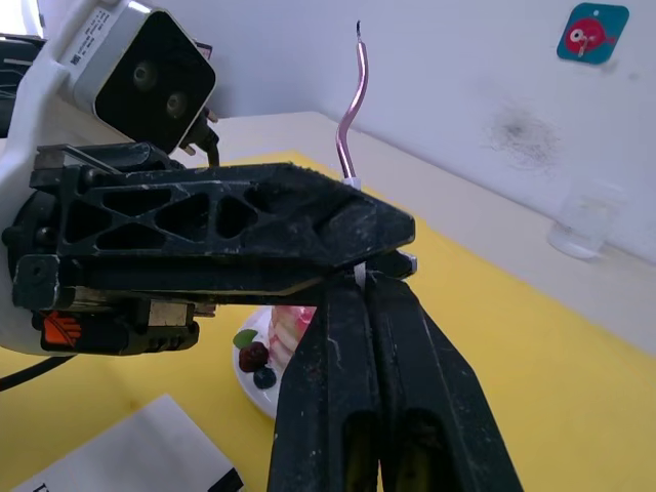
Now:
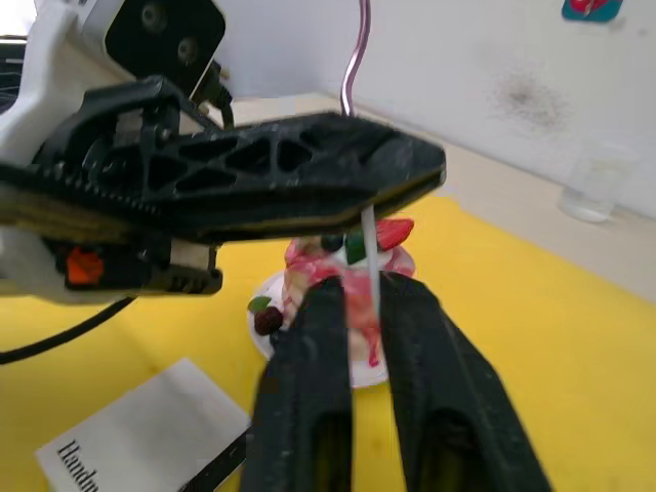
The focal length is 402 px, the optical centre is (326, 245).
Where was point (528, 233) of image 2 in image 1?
[517, 267]
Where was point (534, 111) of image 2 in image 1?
[528, 144]
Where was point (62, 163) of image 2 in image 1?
[45, 228]
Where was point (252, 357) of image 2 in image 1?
[235, 395]
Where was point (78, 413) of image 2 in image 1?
[51, 452]
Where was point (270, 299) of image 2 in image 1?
[256, 333]
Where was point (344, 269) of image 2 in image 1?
hidden
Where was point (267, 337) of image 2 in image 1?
[251, 375]
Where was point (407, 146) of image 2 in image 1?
moved
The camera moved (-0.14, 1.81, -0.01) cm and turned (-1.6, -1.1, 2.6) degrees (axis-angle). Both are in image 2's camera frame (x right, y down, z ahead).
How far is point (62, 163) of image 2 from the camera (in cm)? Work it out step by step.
In image 1: (45, 228)
Lens distortion: small
Corrected for the turn = (45, 228) rotated by (1.6, 1.1, -2.6) degrees = (55, 229)
Disparity in y = 229 - 163 = 66 px
Pixels from centre = 229 - 245 = -16 px
Depth = (focal length × move down - pixels from centre × move ahead) / disparity = (402 × 1.81 - (-16) × (-0.01)) / 66 = (727.62 - 0.16) / 66 = 727.46 / 66 = 11.0 cm
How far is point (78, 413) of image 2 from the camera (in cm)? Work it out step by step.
In image 1: (51, 452)
Lens distortion: small
Corrected for the turn = (51, 452) rotated by (1.6, 1.1, -2.6) degrees = (75, 447)
Disparity in y = 447 - 413 = 34 px
Pixels from centre = 447 - 245 = 202 px
Depth = (focal length × move down - pixels from centre × move ahead) / disparity = (402 × 1.81 - 202 × (-0.01)) / 34 = (727.62 - (-2.02)) / 34 = 729.64 / 34 = 21.5 cm
